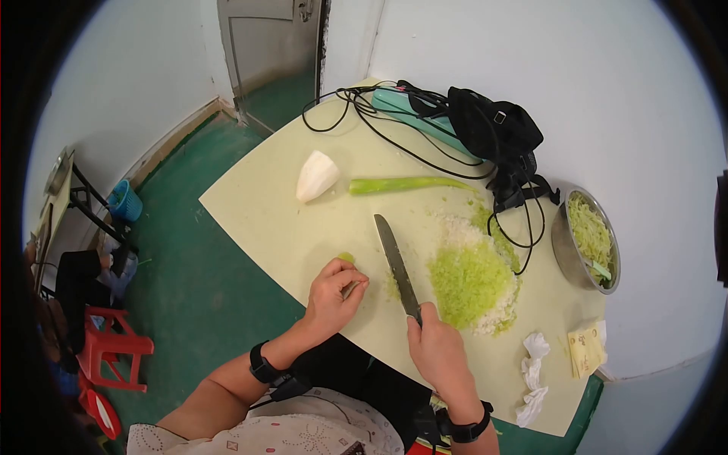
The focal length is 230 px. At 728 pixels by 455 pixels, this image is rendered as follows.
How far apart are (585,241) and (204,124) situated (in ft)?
7.21

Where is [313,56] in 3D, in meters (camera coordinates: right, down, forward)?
(-0.226, -0.595, 0.620)

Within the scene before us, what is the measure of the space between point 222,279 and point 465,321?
107.5 centimetres

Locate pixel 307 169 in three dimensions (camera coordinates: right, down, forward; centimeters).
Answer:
(-11.9, -9.9, 36.6)

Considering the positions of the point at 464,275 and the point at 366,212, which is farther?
the point at 366,212

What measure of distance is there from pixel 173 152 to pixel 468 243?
6.225 feet

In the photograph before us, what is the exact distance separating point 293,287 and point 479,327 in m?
0.31

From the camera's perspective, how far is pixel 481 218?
439mm

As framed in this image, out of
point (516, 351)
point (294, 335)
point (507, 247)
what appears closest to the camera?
point (294, 335)

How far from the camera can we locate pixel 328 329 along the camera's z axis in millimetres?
276

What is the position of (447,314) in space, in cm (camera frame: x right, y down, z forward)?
(11.0, 13.7, 34.9)

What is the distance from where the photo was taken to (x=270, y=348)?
0.877 feet

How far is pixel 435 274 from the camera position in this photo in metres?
0.38

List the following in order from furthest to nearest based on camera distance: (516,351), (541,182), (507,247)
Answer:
1. (541,182)
2. (507,247)
3. (516,351)

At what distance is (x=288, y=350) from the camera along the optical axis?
0.27 meters

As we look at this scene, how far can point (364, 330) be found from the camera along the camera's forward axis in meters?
0.33

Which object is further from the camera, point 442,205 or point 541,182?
point 541,182

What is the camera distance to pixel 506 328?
35.4cm

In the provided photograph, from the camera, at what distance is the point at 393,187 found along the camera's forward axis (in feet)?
1.38

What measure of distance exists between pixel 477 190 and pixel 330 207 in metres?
0.32

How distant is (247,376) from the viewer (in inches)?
9.56

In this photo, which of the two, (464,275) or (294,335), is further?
(464,275)

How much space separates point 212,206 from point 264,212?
113mm
